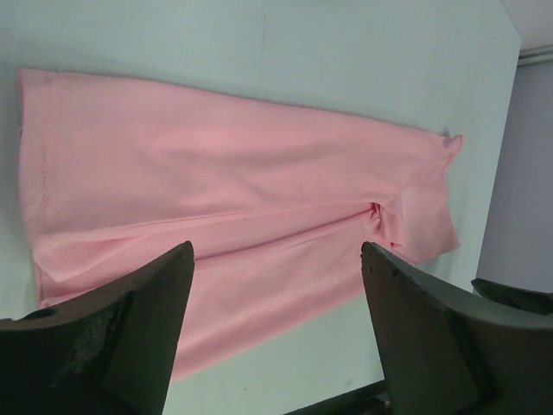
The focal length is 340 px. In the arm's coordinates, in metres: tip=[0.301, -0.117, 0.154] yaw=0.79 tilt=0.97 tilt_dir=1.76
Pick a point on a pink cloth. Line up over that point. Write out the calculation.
Pink cloth: pixel (136, 168)
Going straight down, the gripper lands at: (156, 215)
Error right in the image ~ -0.013 m
Error up in the image ~ 0.036 m
Image right, in the arm's axes = (cos(yaw), sin(yaw)) = (cos(0.79), sin(0.79)) = (0.704, 0.710)
Image up, in the arm's axes = (-sin(yaw), cos(yaw)) = (-0.710, 0.704)
Move = error right * image right + error up * image up = -0.013 * (0.704, 0.710) + 0.036 * (-0.710, 0.704) = (-0.035, 0.016) m
New position = tip + move = (0.301, -0.117) + (-0.035, 0.016) = (0.266, -0.101) m
Distance to move = sqrt((-0.035)**2 + 0.016**2) = 0.038 m
Already lined up (within 0.02 m)? 0.038 >= 0.02, so no
